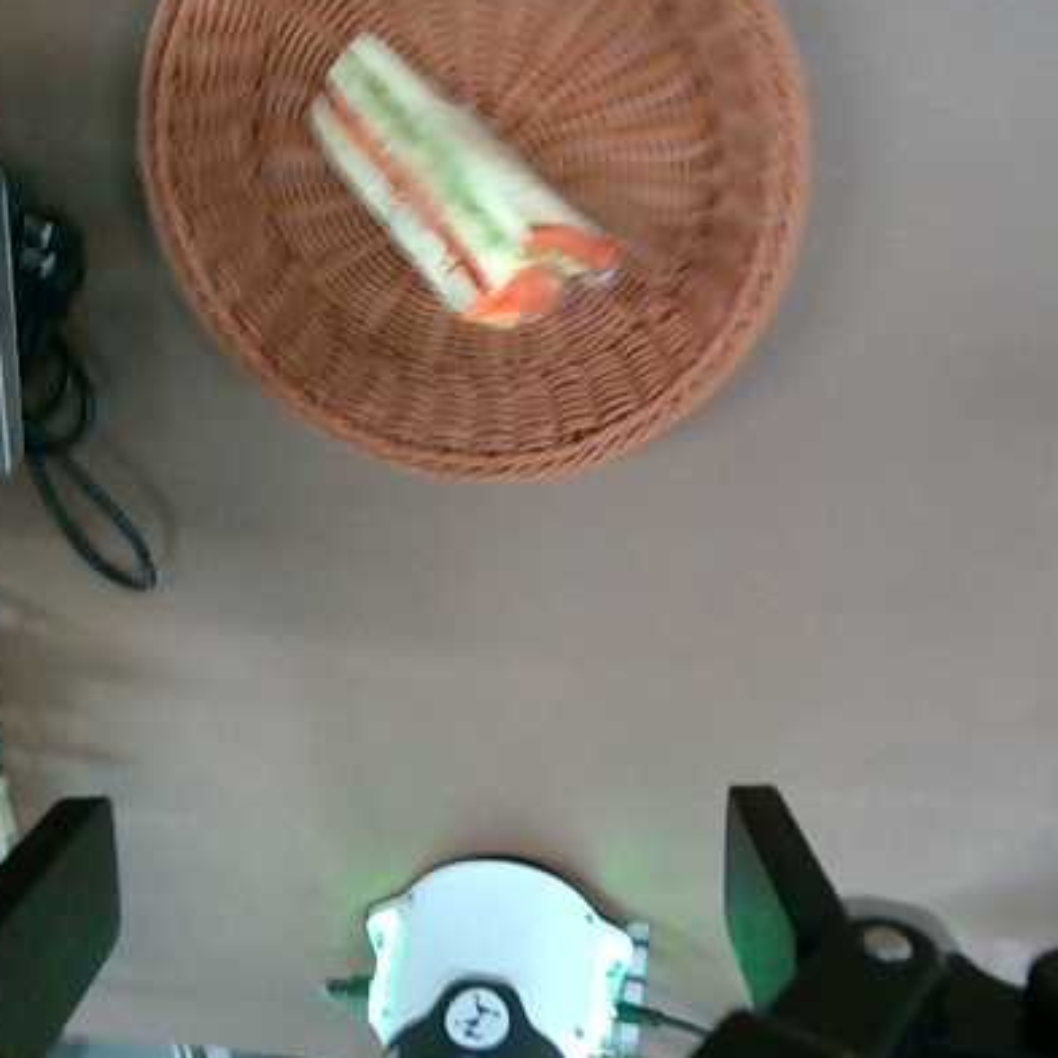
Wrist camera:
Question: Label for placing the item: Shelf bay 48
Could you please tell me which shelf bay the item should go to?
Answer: The item should go to shelf bay 48.

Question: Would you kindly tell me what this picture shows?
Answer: The picture shows a sandwich-like item in a round brown basket on a plain greyish-brown surface, with a black cable at the left and a white device with green lights between dark gripper fingers at the bottom.

Question: Tell me if the sandwich seen at 453,214 is wider than 90 millimeters.
Answer: no

Question: Find the depth of the basket seen at 642,36.
Answer: 467 millimeters

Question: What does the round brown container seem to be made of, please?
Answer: It seems to be made of woven wicker or a wicker-like material.

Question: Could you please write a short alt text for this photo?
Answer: A wrapped sandwich lies in a round woven basket, with black gripper fingers and a glowing white device below.

